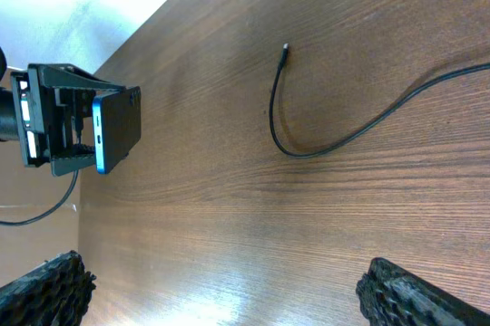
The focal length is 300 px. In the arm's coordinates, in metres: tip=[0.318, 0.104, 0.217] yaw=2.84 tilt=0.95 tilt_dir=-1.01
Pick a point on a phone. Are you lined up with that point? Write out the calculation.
Phone: at (116, 110)
Where the gripper would land, going straight down: (425, 227)
Offset right in the image ≈ -0.218 m
Offset up in the image ≈ 0.114 m
Image right, in the arm's axes = (cos(yaw), sin(yaw)) = (cos(2.84), sin(2.84)) = (-0.955, 0.297)
Image up, in the arm's axes = (-sin(yaw), cos(yaw)) = (-0.297, -0.955)
Move = offset right · image right + offset up · image up = -0.218 · (-0.955, 0.297) + 0.114 · (-0.297, -0.955) = (0.174, -0.174) m
Goal = tip + move = (0.318, 0.104) + (0.174, -0.174) = (0.492, -0.070) m
Length of the move = √(0.174² + (-0.174)²) = 0.246 m
Lined up (within 0.02 m)? 0.246 ≥ 0.02, so no
